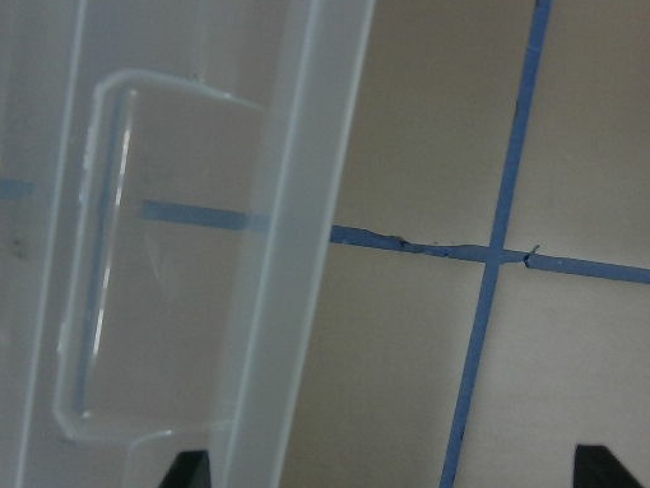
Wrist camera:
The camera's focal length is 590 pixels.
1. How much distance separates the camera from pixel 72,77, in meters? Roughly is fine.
0.30
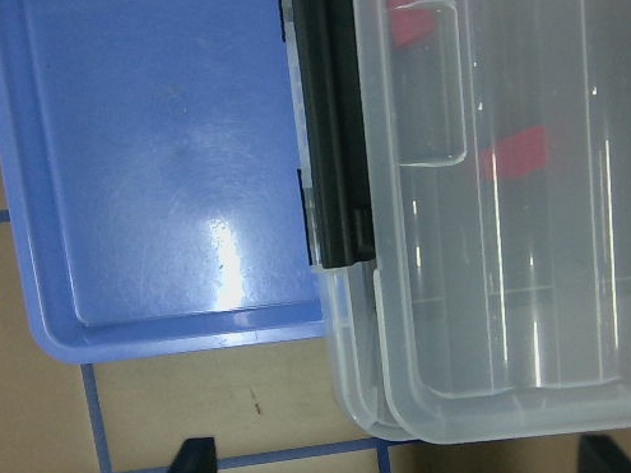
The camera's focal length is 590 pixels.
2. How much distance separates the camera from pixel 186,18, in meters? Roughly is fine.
0.47
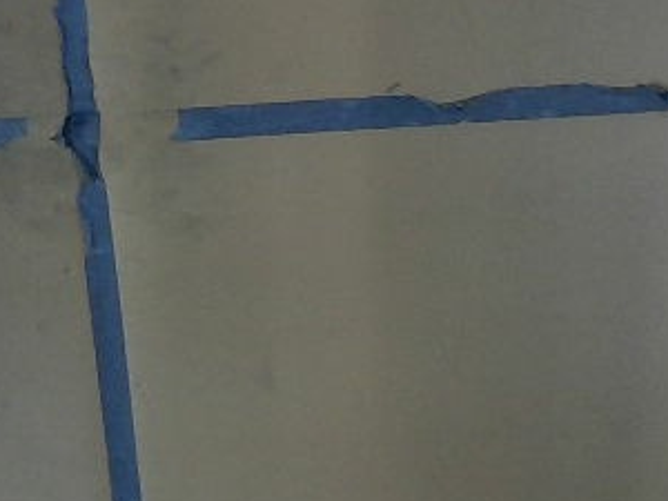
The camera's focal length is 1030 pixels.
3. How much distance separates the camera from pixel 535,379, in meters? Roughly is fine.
0.35
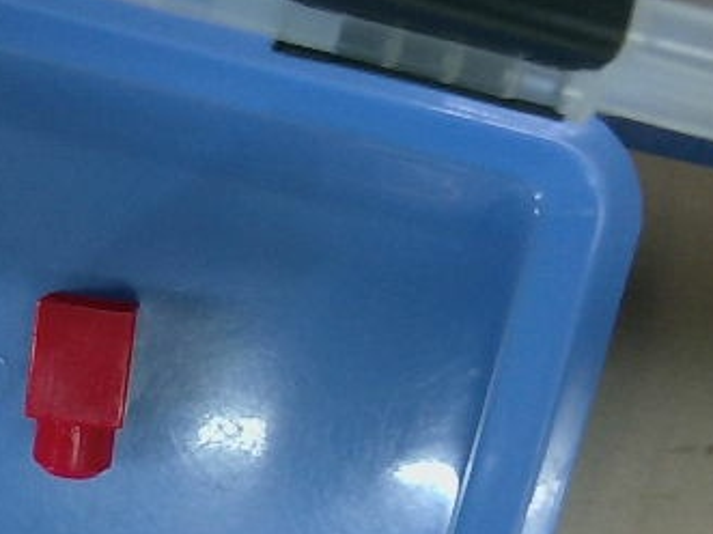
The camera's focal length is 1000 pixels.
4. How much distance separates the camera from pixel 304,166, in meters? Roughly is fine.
0.34
